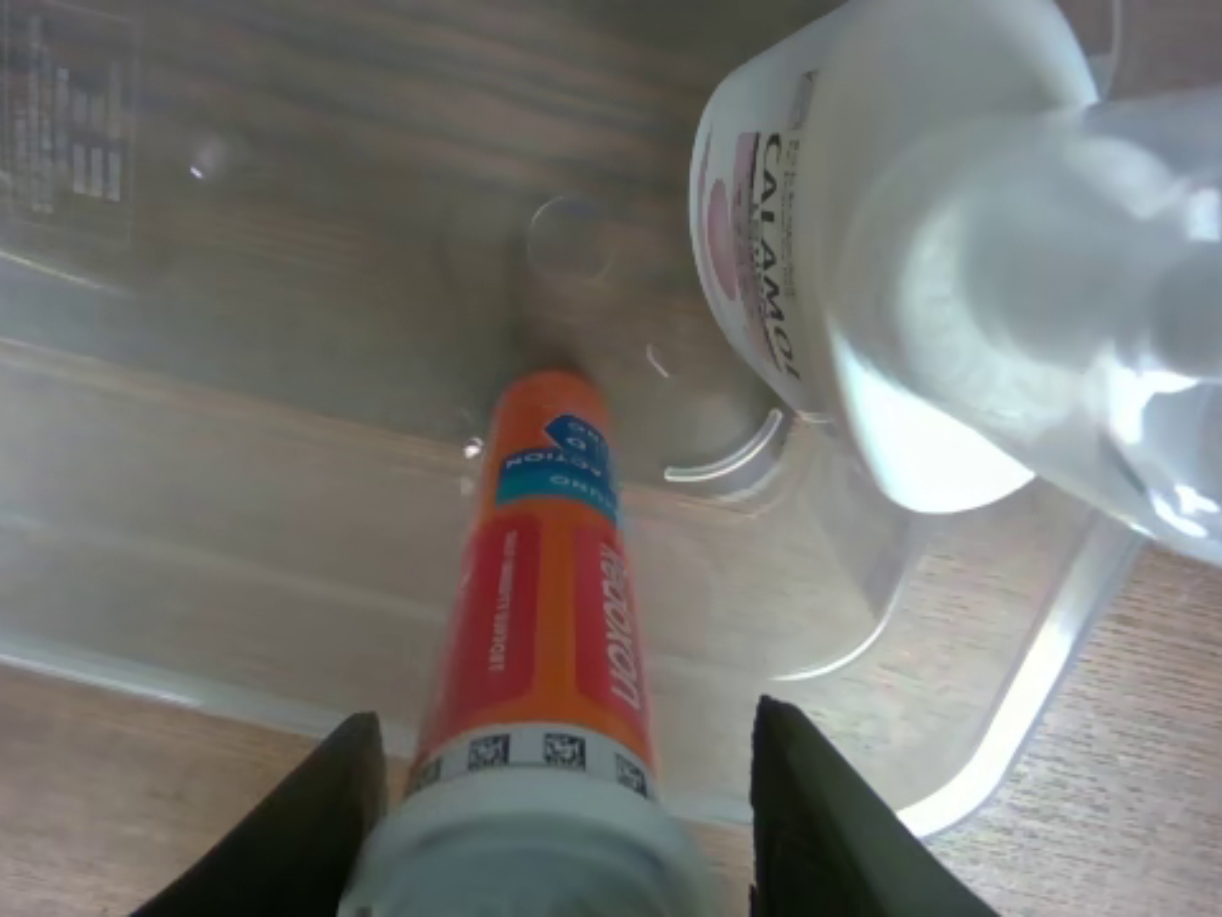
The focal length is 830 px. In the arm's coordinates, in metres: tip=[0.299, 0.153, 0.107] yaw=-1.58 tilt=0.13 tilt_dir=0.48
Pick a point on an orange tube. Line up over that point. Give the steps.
Orange tube: pixel (548, 587)
Where the gripper would land: (566, 452)
Gap right in the image ≈ 0.002 m
Gap up in the image ≈ 0.017 m, ignoring height (the point only appears below the landing spot because of the viewpoint)
Image right, in the arm's axes = (cos(yaw), sin(yaw)) = (cos(-1.58), sin(-1.58)) = (-0.009, -1.000)
Image up, in the arm's axes = (-sin(yaw), cos(yaw)) = (1.000, -0.009)
Move = gap right × image right + gap up × image up = 0.002 × (-0.009, -1.000) + 0.017 × (1.000, -0.009) = (0.017, -0.002) m
Target = tip + move = (0.299, 0.153) + (0.017, -0.002) = (0.316, 0.151) m
Length of the move = √(0.017² + (-0.002)²) = 0.017 m
Already lined up (within 0.02 m)? 0.017 < 0.02, so yes
